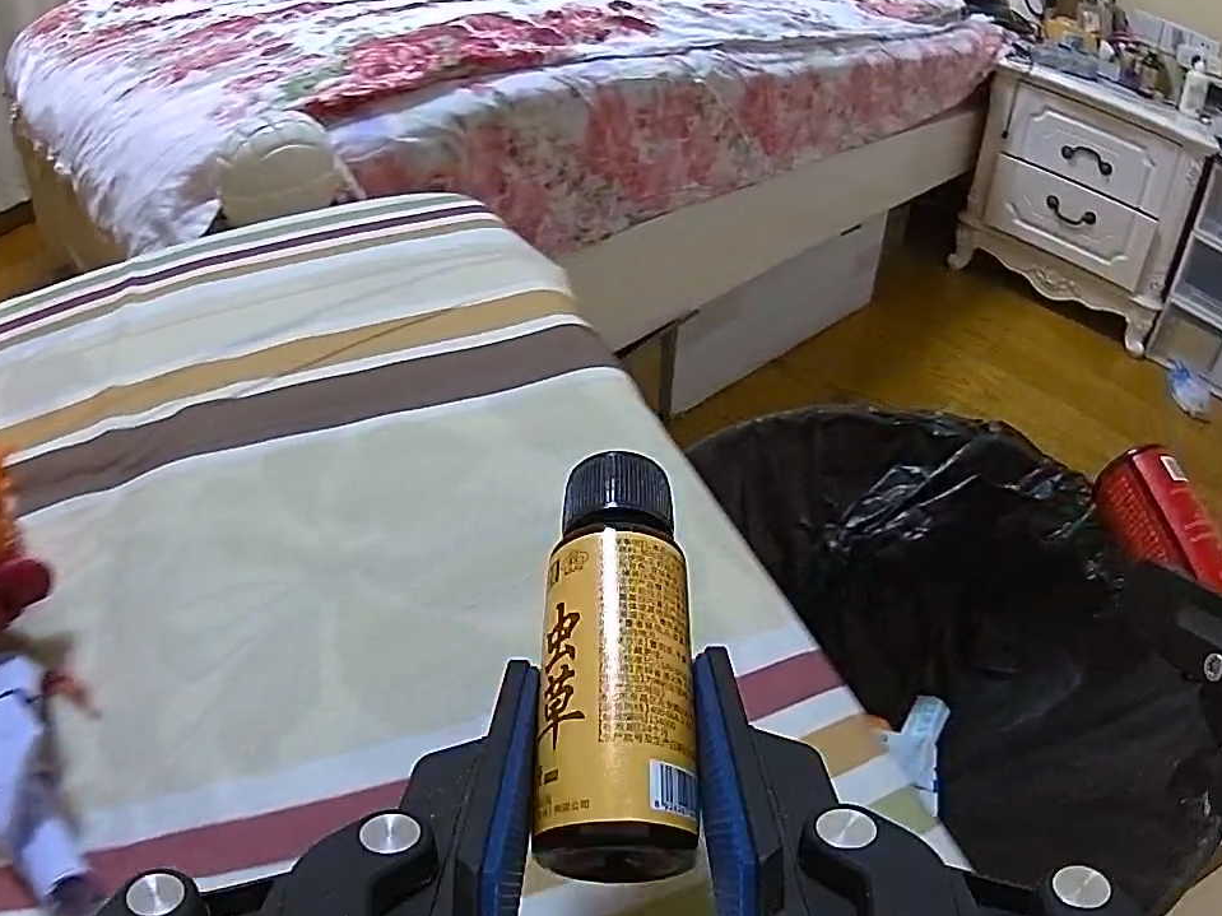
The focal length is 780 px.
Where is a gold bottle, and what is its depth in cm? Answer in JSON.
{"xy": [614, 655], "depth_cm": 10.8}
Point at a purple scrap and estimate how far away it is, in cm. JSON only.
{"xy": [7, 770], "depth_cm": 11.7}
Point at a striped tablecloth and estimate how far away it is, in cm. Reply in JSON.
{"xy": [249, 451], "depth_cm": 22.2}
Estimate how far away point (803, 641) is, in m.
0.185
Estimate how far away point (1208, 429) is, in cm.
131.6
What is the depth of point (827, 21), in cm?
106.8
